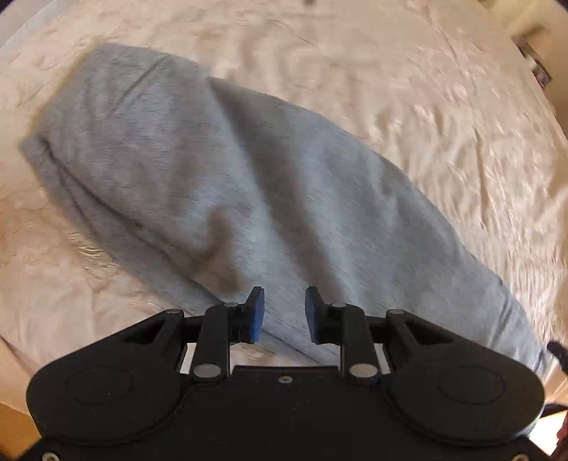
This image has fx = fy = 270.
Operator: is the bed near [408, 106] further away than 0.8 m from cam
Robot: no
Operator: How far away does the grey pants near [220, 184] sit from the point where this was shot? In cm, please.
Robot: 21.9
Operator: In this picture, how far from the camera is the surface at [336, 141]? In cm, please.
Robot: 25.0
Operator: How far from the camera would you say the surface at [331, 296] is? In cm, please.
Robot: 22.3
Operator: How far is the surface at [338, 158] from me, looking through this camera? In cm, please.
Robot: 24.8
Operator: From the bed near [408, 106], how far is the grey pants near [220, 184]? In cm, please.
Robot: 29.1
